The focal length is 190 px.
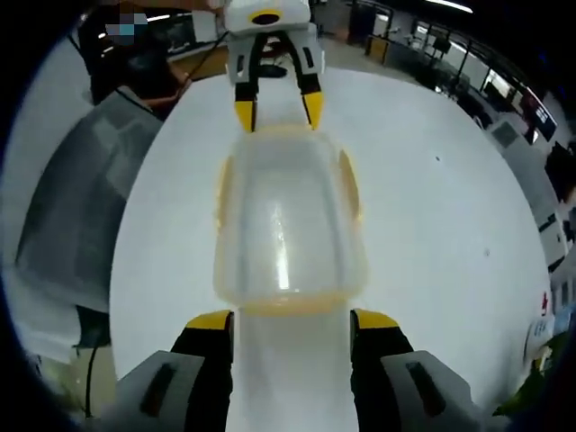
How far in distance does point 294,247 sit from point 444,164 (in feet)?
1.16

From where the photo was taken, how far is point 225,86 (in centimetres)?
42.2

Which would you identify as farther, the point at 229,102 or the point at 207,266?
the point at 229,102

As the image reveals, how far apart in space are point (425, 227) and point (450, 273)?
0.08m

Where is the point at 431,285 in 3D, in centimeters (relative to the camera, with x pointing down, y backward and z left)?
(8.0, -18.0, -17.5)

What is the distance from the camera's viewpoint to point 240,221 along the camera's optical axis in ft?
0.72

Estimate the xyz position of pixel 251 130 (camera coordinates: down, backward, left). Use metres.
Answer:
(-0.106, -0.201, 0.046)

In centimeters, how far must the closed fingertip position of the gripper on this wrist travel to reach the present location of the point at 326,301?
6.3

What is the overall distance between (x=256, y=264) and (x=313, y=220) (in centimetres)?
8.3

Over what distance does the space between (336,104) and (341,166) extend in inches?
7.96

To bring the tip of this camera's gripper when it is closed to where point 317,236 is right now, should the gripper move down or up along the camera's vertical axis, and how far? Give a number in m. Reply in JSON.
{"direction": "up", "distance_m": 0.038}

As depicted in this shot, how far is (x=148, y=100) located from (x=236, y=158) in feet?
2.60

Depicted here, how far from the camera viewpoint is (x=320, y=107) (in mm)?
182

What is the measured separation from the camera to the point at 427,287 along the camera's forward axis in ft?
0.59

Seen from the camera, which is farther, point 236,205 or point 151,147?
point 151,147

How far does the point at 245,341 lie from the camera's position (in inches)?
6.24

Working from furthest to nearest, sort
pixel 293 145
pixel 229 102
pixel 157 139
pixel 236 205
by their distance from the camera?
pixel 229 102, pixel 157 139, pixel 293 145, pixel 236 205

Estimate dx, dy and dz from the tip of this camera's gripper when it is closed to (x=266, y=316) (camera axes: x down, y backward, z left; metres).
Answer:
(0.039, -0.044, 0.035)

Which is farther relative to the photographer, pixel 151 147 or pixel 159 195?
pixel 151 147

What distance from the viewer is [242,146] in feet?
0.94

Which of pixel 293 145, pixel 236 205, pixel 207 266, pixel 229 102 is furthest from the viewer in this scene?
pixel 229 102

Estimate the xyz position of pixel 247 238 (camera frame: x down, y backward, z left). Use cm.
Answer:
(1.9, -21.1, 4.9)

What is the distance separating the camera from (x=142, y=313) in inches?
6.34

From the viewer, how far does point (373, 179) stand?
0.25 meters

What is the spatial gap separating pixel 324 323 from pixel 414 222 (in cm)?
17.6

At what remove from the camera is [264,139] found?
11.52 inches

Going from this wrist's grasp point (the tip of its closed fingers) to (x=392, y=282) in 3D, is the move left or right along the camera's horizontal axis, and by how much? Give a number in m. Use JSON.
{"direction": "right", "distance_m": 0.104}
